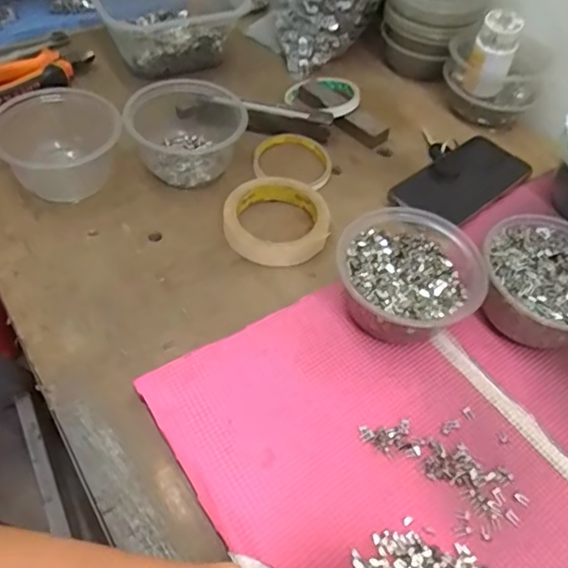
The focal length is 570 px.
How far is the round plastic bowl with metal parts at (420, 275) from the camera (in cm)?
46.5
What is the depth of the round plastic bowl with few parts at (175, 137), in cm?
57.6
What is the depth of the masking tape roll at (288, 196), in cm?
53.4
